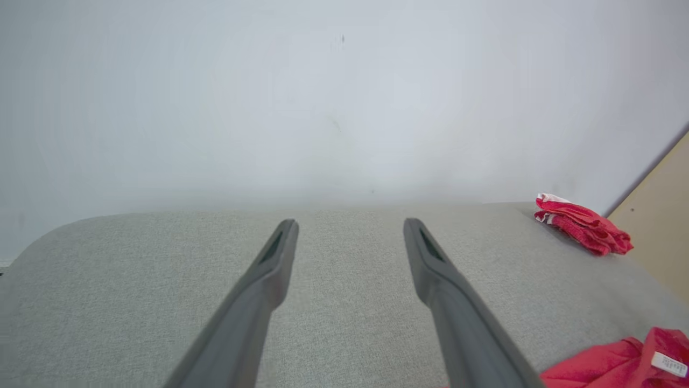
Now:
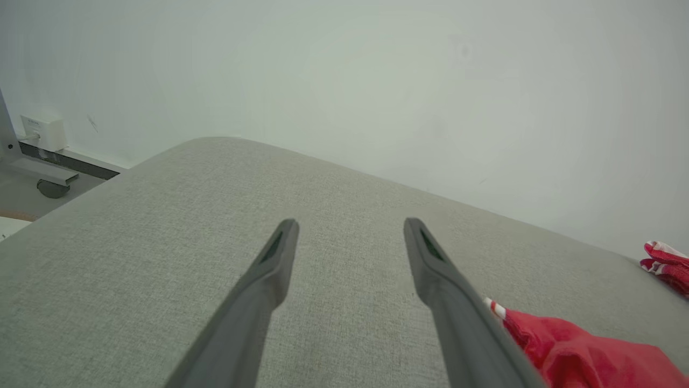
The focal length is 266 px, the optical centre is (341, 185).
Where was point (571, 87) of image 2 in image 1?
[455, 60]
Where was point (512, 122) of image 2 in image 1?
[408, 106]
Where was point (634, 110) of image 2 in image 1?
[510, 70]
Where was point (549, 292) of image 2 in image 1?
hidden
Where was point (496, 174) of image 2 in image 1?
[403, 157]
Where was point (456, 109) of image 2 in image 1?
[351, 106]
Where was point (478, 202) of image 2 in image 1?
[393, 184]
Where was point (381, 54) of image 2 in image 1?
[250, 64]
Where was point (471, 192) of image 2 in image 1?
[385, 178]
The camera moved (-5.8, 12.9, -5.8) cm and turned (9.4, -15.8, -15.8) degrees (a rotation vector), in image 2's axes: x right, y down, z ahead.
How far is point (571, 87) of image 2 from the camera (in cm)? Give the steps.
In image 1: (455, 60)
Lens distortion: too large to triangulate
Estimated depth ≈ 55.1 cm
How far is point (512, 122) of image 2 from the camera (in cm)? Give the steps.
In image 1: (408, 106)
Lens distortion: small
Corrected for the turn = (408, 106) rotated by (-9.4, 15.8, 15.8) degrees = (506, 178)
Shift in y = 178 - 122 = 56 px
Pixels from centre = 178 - 185 = -7 px
Depth = (focal length × move down - pixels from centre × move ahead) / shift = (266 × 12.9 - (-7) × (-5.8)) / 56 = (3431.4 - 40.6) / 56 = 3390.8 / 56 = 60.6 cm
